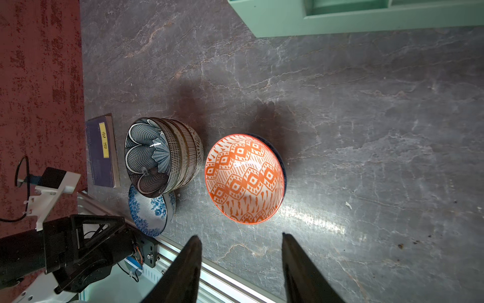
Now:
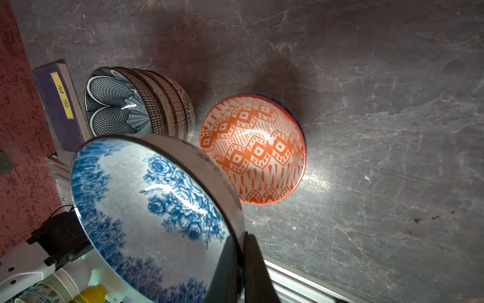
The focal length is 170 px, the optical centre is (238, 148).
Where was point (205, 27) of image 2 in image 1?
[214, 90]
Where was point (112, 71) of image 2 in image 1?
[148, 120]
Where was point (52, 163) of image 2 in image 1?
[81, 197]
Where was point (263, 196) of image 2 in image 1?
[255, 217]
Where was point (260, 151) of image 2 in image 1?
[254, 180]
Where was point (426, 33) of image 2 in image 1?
[367, 91]
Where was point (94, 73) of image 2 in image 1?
[136, 121]
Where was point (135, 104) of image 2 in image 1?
[160, 143]
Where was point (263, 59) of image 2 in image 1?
[255, 110]
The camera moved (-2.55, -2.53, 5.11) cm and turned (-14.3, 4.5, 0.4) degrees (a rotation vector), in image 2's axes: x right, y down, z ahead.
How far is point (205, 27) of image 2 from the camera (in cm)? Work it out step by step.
Match in image 1: (214, 90)
Lens distortion: small, but non-square pixels can throw off triangulation
Depth ≈ 22.9 cm
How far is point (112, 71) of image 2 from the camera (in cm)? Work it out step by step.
Match in image 1: (148, 120)
Lens distortion: small, but non-square pixels can throw off triangulation
Depth ≈ 17.5 cm
